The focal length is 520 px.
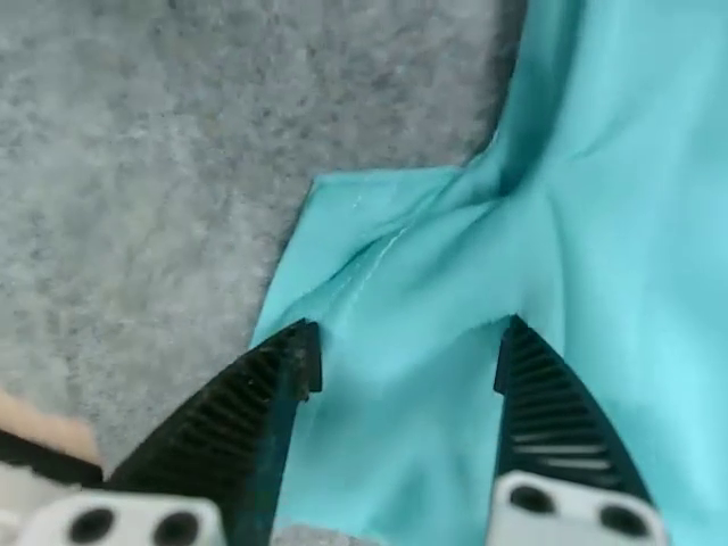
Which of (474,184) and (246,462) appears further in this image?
(474,184)

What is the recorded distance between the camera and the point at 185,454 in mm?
87

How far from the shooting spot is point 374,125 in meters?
0.11

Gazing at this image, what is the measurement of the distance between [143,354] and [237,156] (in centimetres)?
6.2

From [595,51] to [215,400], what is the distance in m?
0.10

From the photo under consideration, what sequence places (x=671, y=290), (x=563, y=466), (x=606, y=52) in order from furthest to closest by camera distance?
(x=671, y=290) → (x=606, y=52) → (x=563, y=466)

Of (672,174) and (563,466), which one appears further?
(672,174)

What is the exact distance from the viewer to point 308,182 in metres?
0.12

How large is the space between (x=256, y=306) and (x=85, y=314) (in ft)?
0.14

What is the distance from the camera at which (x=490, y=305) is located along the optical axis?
0.13 m

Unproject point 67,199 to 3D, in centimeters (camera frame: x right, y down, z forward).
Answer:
(-6.7, -1.6, 11.9)

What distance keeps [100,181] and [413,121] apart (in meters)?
0.07

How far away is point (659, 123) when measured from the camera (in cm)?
11.0

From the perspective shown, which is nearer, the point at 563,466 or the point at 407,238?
the point at 563,466

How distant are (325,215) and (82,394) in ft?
0.29

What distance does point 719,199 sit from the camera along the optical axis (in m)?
0.12

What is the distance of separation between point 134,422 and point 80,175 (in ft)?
0.24

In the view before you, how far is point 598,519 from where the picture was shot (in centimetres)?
7.3

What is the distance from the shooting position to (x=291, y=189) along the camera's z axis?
0.394 feet

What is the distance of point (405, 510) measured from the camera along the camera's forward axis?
0.520ft

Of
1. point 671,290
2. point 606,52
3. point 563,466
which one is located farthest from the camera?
point 671,290

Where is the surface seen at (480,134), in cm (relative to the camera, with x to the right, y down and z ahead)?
(2.8, -3.0, 11.6)

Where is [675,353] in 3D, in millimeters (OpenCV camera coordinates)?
(81, 22, 132)
